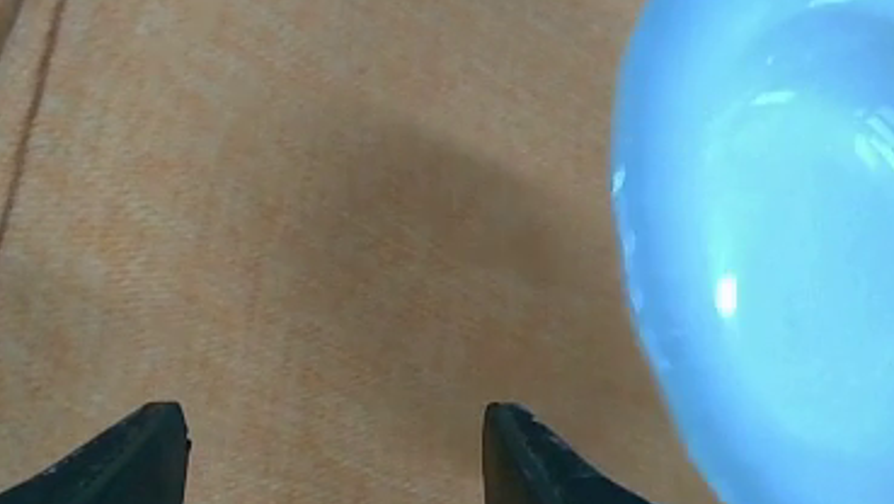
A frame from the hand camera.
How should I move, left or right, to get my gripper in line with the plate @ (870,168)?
Right.
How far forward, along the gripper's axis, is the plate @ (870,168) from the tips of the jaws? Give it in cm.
Roughly 11.8 cm.
